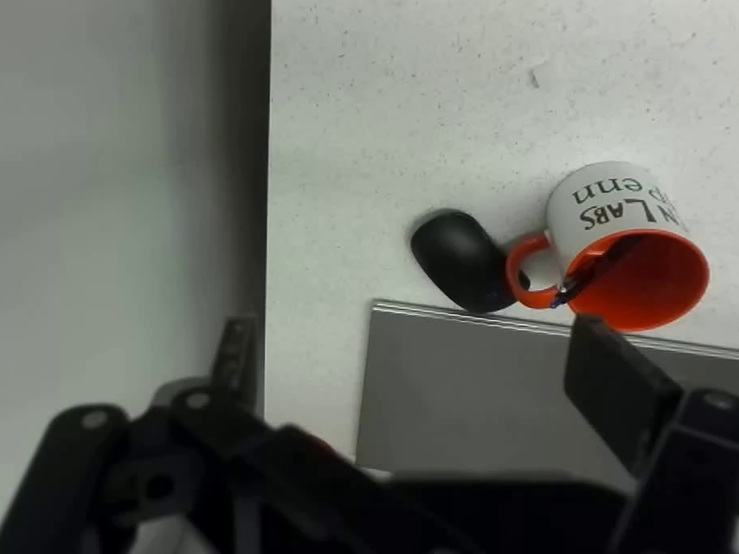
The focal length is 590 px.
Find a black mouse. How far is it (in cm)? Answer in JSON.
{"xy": [459, 258], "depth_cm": 48.8}
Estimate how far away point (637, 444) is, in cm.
12.8
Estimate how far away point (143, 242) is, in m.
0.520
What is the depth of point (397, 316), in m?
0.550
